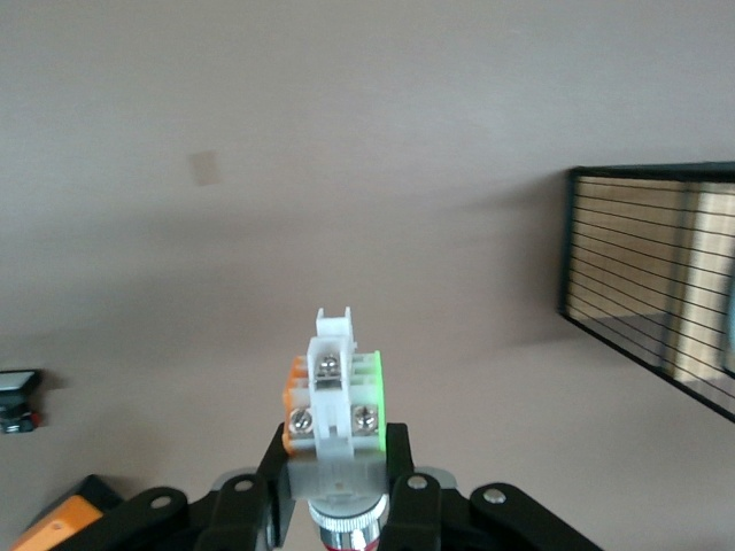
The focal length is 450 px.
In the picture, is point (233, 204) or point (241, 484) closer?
point (241, 484)

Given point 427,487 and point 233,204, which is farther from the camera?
point 233,204

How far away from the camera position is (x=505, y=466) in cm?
53.0

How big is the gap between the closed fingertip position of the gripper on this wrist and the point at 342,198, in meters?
0.296

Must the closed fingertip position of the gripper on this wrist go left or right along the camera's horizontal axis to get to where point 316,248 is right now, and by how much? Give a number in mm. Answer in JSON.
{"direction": "left", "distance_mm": 43}

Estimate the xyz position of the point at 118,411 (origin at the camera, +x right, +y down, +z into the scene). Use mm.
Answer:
(-259, 134, 452)

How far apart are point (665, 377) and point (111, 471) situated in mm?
536

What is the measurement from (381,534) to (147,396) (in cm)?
43.4

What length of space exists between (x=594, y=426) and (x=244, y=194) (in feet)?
1.565

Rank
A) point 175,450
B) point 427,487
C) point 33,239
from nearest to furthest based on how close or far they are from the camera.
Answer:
point 427,487, point 33,239, point 175,450

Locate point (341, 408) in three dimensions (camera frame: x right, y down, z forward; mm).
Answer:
(-8, 37, 128)

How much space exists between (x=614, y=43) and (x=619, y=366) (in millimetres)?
343

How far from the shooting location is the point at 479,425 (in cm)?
51.0

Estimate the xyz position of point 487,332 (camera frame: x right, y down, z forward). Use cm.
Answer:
(12.5, 5.6, 48.0)

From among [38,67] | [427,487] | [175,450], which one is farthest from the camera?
[175,450]

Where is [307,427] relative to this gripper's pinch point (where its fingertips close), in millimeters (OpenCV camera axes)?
(-9, -18, -31)

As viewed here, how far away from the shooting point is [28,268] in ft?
1.329

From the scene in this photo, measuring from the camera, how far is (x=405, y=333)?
469 millimetres

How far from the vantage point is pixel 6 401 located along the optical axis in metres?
0.406

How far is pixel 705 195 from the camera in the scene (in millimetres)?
300

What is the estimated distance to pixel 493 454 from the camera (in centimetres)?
52.3

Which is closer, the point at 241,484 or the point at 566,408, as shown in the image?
the point at 241,484

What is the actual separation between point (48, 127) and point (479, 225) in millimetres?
398

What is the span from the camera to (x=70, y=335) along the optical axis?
1.397 feet

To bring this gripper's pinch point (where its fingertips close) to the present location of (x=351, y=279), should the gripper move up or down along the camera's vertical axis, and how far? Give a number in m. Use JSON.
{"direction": "up", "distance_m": 0.063}

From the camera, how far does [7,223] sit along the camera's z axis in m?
0.393

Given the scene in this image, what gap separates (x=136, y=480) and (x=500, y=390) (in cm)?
41.0
